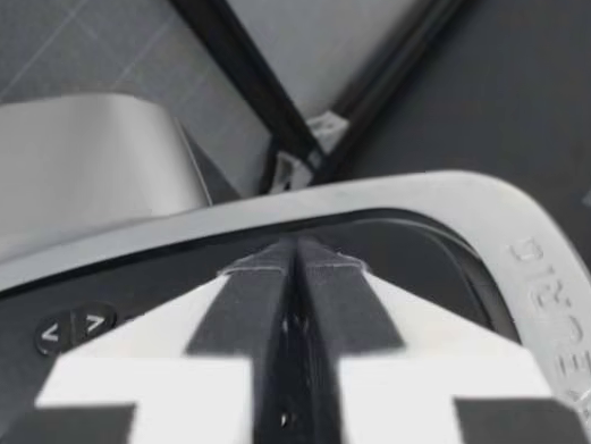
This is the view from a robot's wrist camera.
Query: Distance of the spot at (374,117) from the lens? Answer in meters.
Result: 0.519 m.
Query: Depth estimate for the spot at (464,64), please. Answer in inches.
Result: 20.2 in.
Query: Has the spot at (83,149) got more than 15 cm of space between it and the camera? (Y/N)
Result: Y.
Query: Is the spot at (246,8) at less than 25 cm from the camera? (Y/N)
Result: N.
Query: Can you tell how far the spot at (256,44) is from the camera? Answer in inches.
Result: 16.6 in.
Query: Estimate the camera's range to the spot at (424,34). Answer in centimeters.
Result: 52.3 cm.
